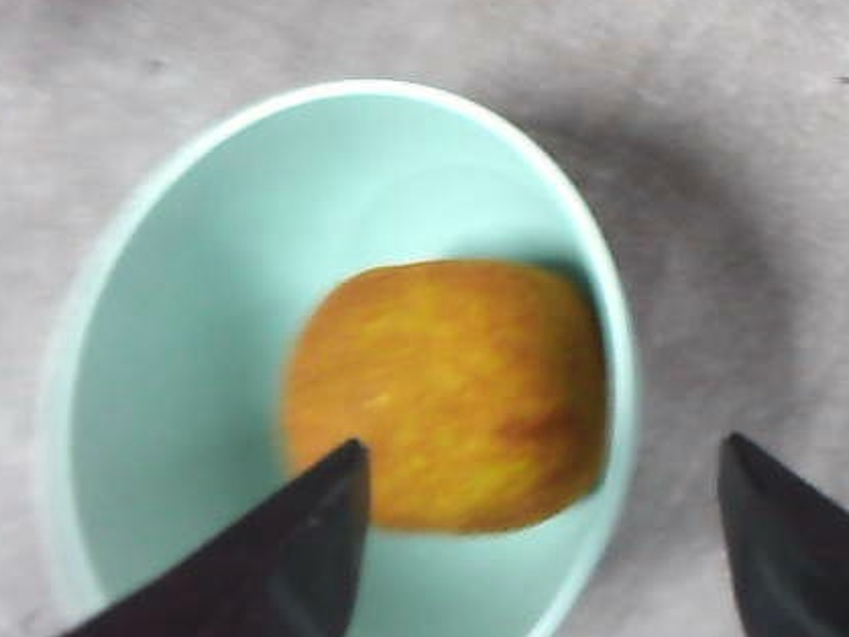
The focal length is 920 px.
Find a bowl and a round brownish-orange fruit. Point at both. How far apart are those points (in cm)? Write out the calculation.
Bowl: at (334, 180), depth: about 20.7 cm
Round brownish-orange fruit: at (463, 367), depth: about 16.8 cm
Offset in the image plane: about 4.9 cm
Depth offset = 20.7 - 16.8 = 3.9 cm
Total distance = sqrt(offset in the image plane^2 + depth offset^2) = sqrt(4.9^2 + 3.9^2) = 6.3 cm
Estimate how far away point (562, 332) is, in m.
0.174
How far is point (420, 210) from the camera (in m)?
0.213
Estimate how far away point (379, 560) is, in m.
0.201
